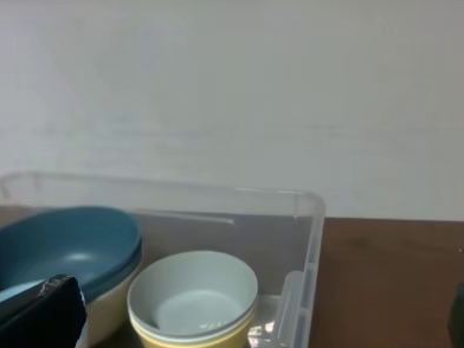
Prompt: How far left or right of the fingertips is the container at pixel x=257, y=225?
Response: left: 0.2 in

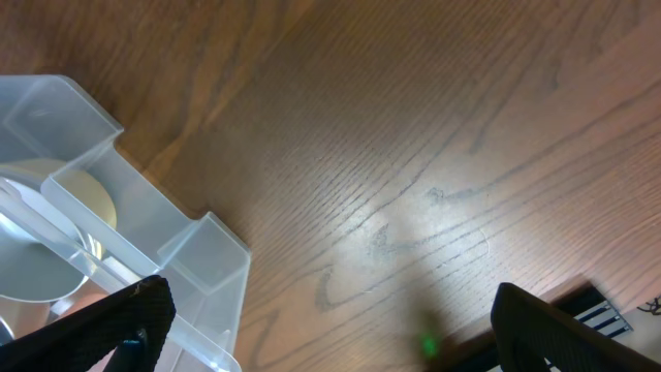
Prompt: How far left or right of the fingertips is the container at pixel x=86, y=211?
[1] right: 6.1 in
[2] left: 6.1 in
Response: 2

